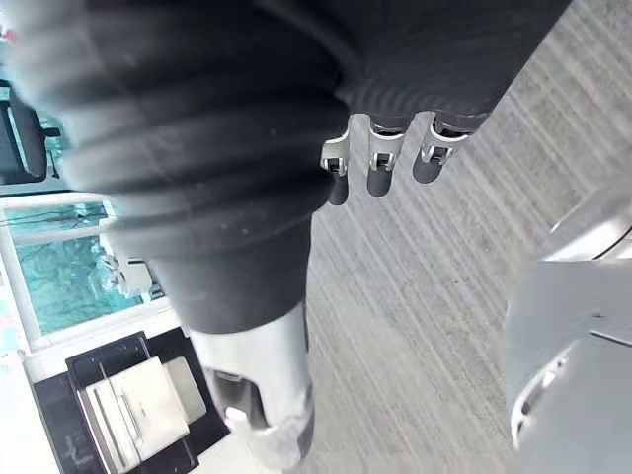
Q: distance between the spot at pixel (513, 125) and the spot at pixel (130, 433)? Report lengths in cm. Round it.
approx. 134 cm

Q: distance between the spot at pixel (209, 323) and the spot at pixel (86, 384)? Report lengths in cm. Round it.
approx. 127 cm

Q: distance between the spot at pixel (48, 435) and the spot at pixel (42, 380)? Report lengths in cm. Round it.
approx. 22 cm

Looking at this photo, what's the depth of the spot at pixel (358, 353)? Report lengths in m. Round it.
approx. 0.89 m

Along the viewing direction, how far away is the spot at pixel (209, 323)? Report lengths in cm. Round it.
approx. 6 cm

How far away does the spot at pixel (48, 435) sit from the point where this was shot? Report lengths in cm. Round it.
approx. 111 cm

